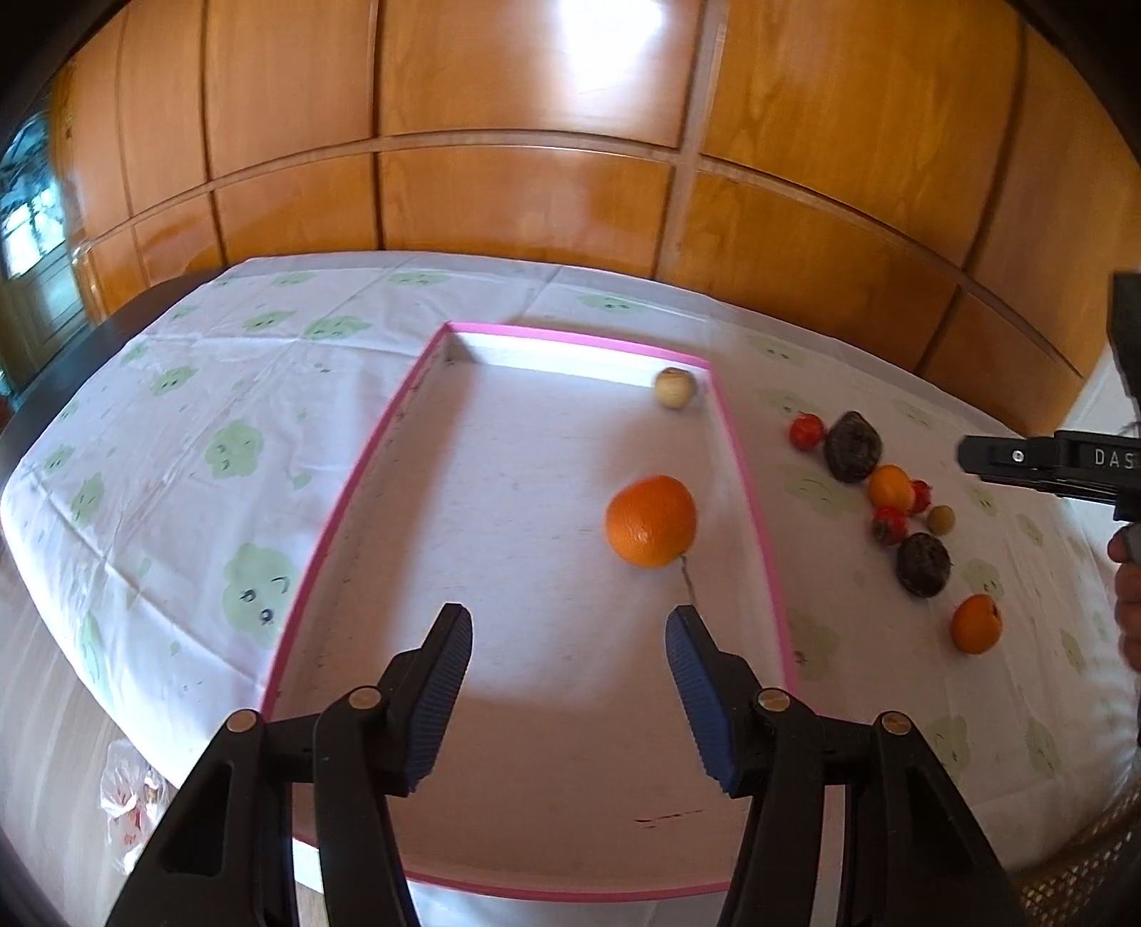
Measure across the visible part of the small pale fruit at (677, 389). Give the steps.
Actual size ≈ 2.9 cm
Edges: (653, 382), (695, 395)
Apparent size = √((695 - 653)² + (395 - 382)²) = 44 px
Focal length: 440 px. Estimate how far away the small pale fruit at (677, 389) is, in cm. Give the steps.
Distance from the camera = focal length · actual size / apparent size = 440 · 2.9 / 44 = 29.0 cm
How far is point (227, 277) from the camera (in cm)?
45.2
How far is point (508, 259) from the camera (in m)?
0.45
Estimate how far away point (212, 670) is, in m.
0.14
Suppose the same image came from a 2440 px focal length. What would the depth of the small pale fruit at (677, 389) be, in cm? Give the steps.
Distance from the camera = focal length · actual size / apparent size = 2440 · 2.9 / 44 = 160.8 cm
